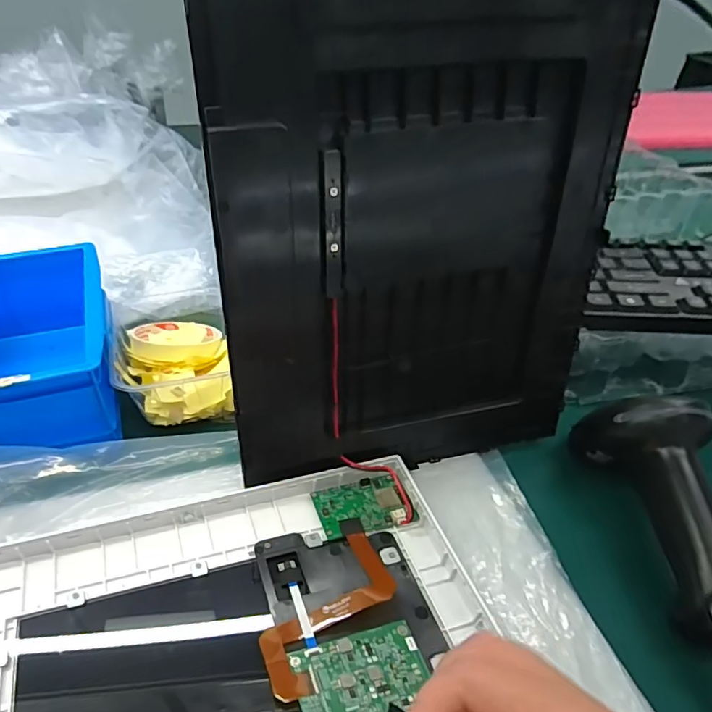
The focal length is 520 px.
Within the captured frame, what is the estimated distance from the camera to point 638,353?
1.711 feet

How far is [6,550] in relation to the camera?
279 mm

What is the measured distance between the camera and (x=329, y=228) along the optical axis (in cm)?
29.6

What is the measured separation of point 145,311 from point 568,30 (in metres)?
0.389

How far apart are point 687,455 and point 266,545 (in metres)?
0.271

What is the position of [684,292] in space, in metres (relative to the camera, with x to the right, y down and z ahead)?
(0.253, -0.042, 0.468)

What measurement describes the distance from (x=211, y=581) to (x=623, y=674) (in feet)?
0.771

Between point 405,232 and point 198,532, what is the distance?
22.5 centimetres

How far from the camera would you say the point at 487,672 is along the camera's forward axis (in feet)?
0.547

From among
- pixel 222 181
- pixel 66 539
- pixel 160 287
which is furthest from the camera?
pixel 160 287

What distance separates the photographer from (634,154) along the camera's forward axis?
2.582ft

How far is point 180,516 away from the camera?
32.1 cm

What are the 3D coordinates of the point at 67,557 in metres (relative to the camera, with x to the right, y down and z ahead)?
(-0.184, 0.128, 0.292)

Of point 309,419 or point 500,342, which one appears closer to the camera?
point 309,419

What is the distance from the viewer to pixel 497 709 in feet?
0.518

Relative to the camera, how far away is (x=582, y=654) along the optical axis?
0.288 metres

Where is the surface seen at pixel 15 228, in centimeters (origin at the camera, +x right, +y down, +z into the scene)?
(-38.8, -14.3, 56.9)

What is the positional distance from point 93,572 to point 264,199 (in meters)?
0.242

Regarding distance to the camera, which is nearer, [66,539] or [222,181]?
[222,181]

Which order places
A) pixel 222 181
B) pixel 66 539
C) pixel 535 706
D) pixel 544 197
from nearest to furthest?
pixel 535 706 < pixel 222 181 < pixel 66 539 < pixel 544 197

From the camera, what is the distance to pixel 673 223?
73.4 centimetres

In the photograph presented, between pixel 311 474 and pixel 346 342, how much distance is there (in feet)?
0.313

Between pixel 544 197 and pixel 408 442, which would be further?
pixel 408 442
